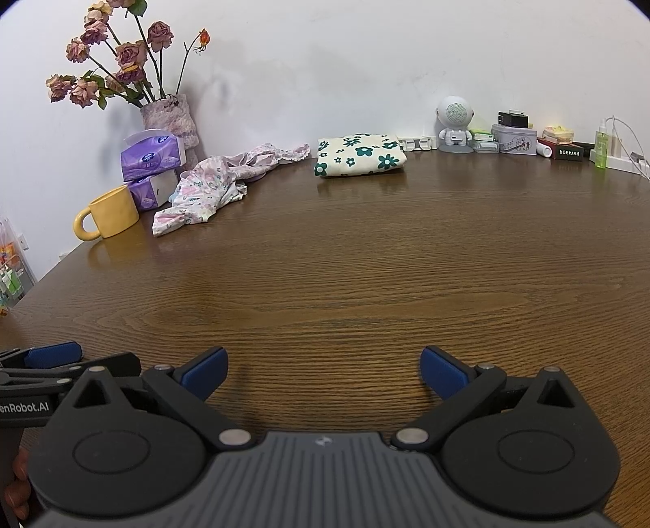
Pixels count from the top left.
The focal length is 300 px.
Judging from the image, how far is pixel (393, 46) from the small boxes @ (569, 151)?
a) 26 cm
b) 85 cm
c) 47 cm
d) 153 cm
-> c
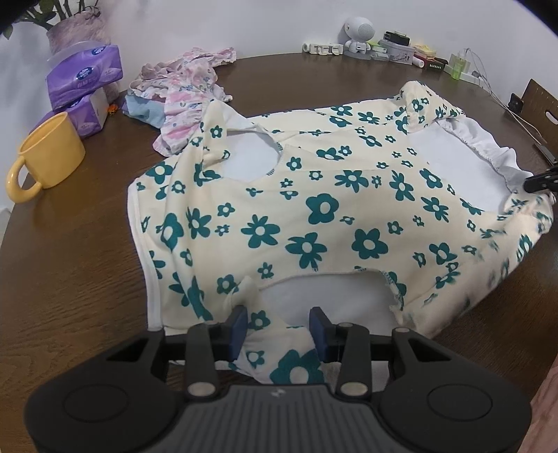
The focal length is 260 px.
Judging from the image, how far is the dark wooden table @ (77, 265) from pixel (414, 163)?
a) 19 cm
b) 5 cm
c) 10 cm
d) 37 cm
-> d
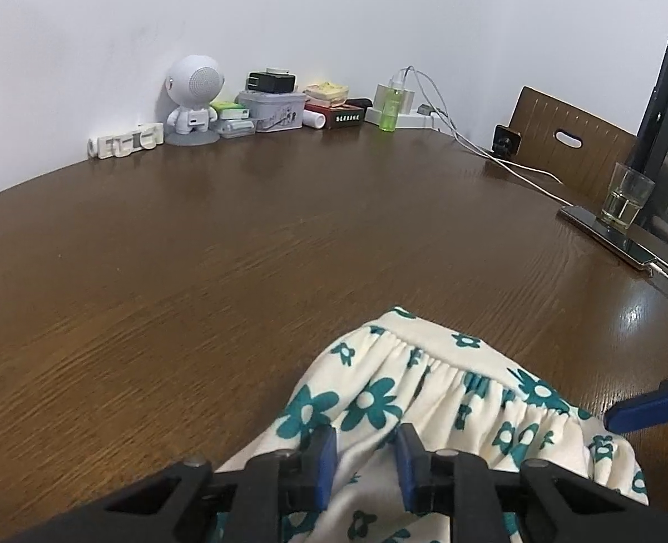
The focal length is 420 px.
Judging from the image, how far is the brown wooden table @ (146, 268) from the chair @ (568, 140)?
a) 55 cm
b) 116 cm
-> b
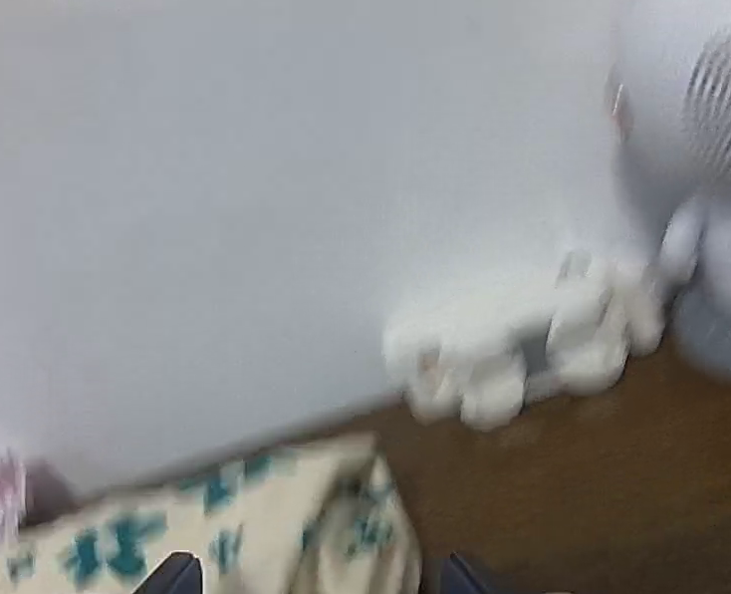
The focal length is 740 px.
Judging from the image, how far is pixel (278, 430) from pixel (268, 547)?
a) 16 cm
b) 24 cm
-> a
